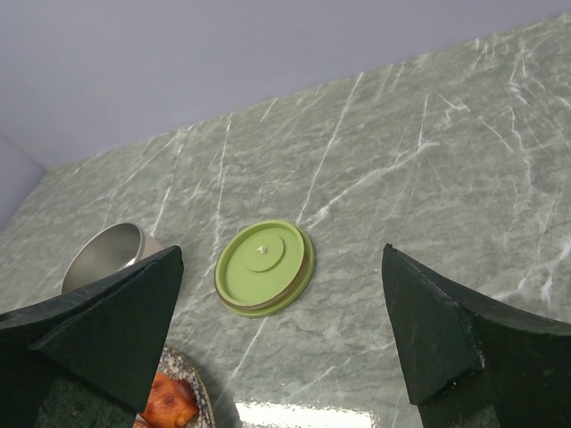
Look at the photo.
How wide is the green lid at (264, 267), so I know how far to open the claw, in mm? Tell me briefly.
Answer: For the green lid at (264, 267), the width is 108 millimeters.
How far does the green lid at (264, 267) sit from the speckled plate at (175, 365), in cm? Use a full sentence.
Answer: The 3D distance between the speckled plate at (175, 365) and the green lid at (264, 267) comes to 12.5 centimeters.
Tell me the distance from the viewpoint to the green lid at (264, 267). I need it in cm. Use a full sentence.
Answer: Seen from the camera, the green lid at (264, 267) lies at a depth of 36.6 centimeters.
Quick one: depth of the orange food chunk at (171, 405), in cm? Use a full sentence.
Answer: The camera sees the orange food chunk at (171, 405) at a depth of 29.5 centimeters.
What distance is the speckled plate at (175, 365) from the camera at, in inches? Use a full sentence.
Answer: From where the picture was taken, the speckled plate at (175, 365) is about 13.0 inches away.
